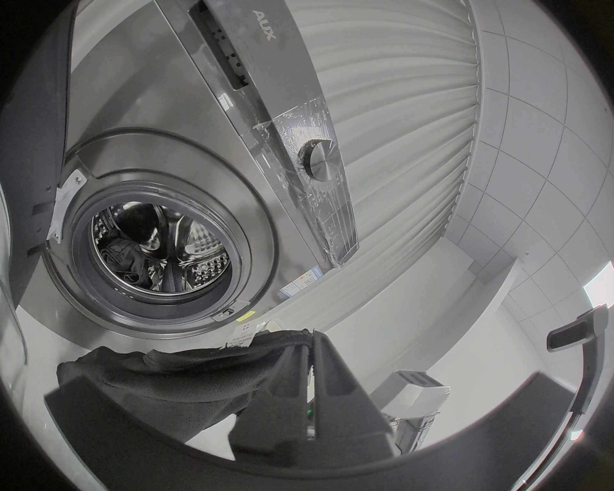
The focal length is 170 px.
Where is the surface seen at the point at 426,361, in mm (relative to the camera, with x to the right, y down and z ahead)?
(1673, 1629, 1703)

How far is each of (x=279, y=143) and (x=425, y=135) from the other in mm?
1206

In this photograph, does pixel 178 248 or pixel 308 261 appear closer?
pixel 308 261

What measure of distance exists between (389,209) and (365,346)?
201.3 cm

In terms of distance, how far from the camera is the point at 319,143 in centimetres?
19.8

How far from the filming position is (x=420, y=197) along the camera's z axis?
1241 millimetres

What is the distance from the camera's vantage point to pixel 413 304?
85.53 inches

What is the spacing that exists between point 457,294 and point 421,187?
203.1 cm

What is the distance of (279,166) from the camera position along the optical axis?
20.4 cm

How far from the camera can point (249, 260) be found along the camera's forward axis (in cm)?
30.5

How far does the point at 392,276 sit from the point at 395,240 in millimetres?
935

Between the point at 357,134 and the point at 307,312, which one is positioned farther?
the point at 307,312

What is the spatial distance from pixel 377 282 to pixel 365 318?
0.714 meters

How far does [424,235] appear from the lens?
1874mm

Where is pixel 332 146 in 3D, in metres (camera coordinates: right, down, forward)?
(0.036, -0.139, 0.210)

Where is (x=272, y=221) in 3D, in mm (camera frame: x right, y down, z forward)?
(-55, -39, 262)

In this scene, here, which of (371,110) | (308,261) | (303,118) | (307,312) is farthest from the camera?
(307,312)

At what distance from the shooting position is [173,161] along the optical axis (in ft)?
0.488

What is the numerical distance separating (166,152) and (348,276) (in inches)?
58.44

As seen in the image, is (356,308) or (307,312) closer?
(307,312)

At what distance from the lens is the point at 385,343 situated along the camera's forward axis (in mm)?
2045

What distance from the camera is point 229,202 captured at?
0.218 m

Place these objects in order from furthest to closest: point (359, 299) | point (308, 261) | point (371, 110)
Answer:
point (359, 299)
point (371, 110)
point (308, 261)
